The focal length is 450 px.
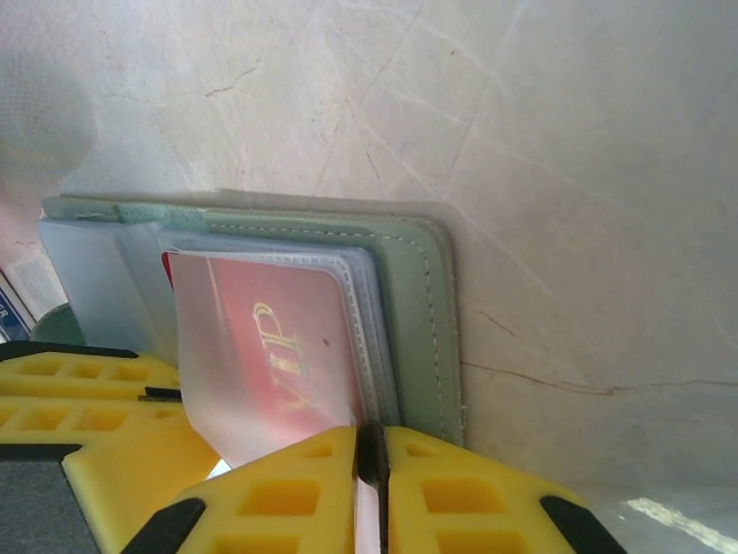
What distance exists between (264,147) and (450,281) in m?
0.045

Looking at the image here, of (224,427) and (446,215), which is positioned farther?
(224,427)

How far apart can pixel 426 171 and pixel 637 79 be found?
0.096ft

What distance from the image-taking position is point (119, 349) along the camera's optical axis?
151 mm

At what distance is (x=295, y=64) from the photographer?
0.248 feet

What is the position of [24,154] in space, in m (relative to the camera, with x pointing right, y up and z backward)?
(-0.123, 0.045, -0.162)

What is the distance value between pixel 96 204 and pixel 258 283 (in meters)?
0.081

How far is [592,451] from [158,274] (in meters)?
0.111

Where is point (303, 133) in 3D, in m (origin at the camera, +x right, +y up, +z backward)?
(-0.011, 0.026, -0.081)

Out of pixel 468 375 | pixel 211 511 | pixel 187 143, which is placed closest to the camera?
pixel 211 511

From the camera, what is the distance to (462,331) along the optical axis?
0.255ft

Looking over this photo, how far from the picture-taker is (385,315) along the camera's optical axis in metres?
0.080

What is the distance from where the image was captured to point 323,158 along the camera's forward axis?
80 mm

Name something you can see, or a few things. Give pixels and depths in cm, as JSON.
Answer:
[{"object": "red card", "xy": [277, 346], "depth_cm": 9.4}]

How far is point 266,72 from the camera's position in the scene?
3.15 inches

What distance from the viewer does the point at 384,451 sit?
80 mm

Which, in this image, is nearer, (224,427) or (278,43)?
(278,43)

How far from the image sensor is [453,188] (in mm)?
68
